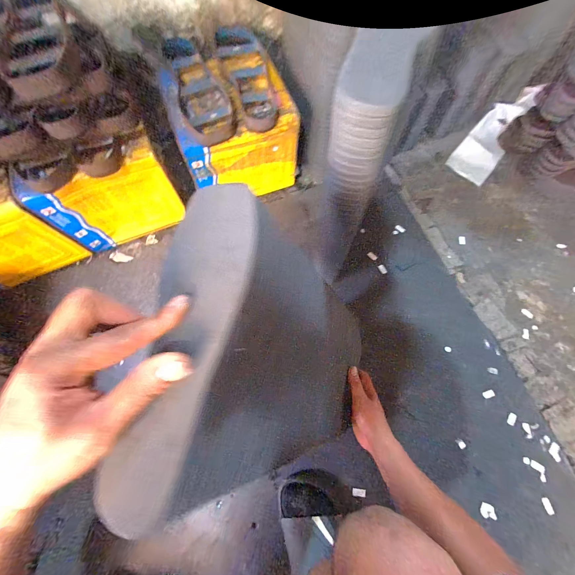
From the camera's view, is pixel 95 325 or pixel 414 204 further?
pixel 414 204

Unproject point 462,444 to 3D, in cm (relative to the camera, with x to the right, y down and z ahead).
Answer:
(35.3, 31.7, 52.7)

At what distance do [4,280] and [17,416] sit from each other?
700 mm

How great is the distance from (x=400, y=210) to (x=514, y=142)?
40.7cm

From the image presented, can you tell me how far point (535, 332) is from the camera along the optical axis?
24.63 inches

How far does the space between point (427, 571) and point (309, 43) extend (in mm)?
850

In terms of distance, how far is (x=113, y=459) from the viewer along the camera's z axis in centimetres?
17.9

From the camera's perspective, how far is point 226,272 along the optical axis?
0.645ft

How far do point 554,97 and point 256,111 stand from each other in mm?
776

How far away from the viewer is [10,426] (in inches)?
5.79

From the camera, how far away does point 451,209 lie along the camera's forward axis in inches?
30.21

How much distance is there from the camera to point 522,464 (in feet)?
1.700

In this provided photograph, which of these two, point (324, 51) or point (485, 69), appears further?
point (485, 69)

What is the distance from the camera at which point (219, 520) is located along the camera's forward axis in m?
0.499

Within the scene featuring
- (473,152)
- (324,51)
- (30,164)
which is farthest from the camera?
(473,152)

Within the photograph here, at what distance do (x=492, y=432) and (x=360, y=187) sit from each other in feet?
2.093

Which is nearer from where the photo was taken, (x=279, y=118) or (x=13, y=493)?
(x=13, y=493)

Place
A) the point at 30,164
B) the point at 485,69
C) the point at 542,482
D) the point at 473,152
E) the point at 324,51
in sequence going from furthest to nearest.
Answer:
the point at 473,152, the point at 485,69, the point at 324,51, the point at 542,482, the point at 30,164

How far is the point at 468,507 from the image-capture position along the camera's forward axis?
1.646 feet

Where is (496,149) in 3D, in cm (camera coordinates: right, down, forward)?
(64.8, -42.8, 81.0)

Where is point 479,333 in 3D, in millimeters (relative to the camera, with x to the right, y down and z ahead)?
(453, 108, 615)

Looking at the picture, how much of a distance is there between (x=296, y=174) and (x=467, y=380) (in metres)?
0.651

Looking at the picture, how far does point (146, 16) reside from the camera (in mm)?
513
